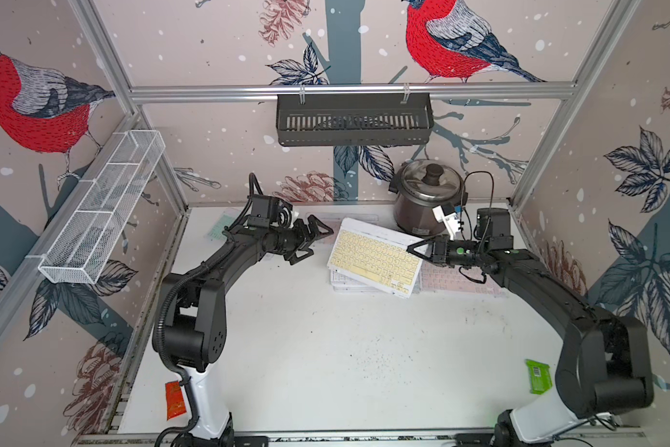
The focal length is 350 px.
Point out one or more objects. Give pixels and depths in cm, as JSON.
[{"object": "black hanging basket", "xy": [302, 119], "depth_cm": 95.5}]
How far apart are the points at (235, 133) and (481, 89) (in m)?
0.71
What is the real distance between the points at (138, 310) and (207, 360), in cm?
63.5
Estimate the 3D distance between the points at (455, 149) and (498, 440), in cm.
80.6
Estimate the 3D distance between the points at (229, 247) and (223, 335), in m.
0.16
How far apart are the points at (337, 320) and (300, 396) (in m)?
0.21
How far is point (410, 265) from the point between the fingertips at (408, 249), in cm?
3.9
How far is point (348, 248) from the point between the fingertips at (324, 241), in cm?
6.8
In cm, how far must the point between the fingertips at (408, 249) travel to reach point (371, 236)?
10.4
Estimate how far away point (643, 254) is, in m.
0.74
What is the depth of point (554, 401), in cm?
54.2
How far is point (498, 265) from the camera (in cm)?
66.4
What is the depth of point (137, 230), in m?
1.01
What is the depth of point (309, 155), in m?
1.14
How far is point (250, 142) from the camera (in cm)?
109.6
